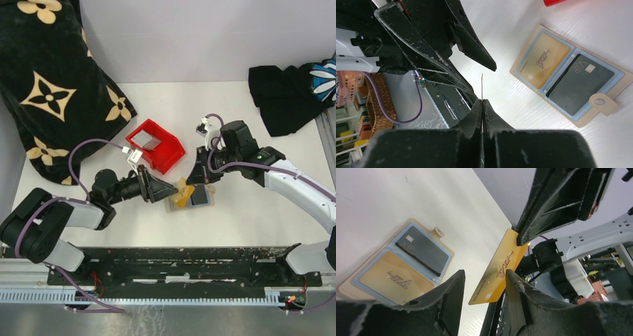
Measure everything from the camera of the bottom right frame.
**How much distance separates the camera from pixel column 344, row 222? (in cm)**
19.0cm.

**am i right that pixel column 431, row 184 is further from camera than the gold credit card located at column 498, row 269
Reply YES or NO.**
YES.

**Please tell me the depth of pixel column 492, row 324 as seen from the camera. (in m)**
0.324m.

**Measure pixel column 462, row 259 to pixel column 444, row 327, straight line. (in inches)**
10.3in.

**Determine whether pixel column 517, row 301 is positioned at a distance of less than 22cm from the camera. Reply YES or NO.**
YES.

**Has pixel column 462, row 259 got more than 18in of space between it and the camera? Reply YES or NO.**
NO.

